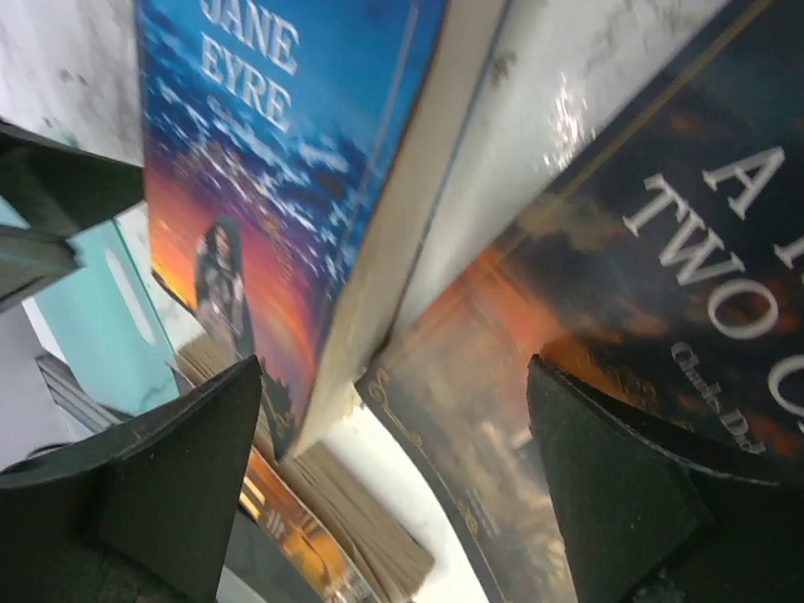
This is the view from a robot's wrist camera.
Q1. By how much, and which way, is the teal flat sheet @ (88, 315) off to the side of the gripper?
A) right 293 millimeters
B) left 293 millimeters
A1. B

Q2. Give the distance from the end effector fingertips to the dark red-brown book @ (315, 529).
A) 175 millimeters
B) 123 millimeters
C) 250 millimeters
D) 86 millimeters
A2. A

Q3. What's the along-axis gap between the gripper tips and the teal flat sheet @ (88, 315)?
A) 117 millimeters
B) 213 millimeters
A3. B

